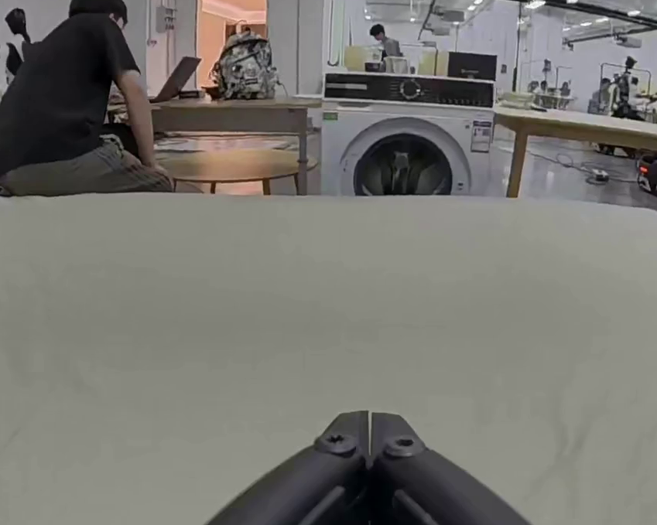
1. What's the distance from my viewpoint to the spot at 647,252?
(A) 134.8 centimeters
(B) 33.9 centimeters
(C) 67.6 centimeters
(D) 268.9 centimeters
C
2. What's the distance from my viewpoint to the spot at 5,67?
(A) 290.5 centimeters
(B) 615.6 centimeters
A
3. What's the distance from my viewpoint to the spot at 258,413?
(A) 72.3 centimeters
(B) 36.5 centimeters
B
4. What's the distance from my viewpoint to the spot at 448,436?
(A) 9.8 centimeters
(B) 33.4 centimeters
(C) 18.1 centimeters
B
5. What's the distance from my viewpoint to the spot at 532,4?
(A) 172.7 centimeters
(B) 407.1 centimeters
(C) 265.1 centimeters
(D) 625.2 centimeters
D
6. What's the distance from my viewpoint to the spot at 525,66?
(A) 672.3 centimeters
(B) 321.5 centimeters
A
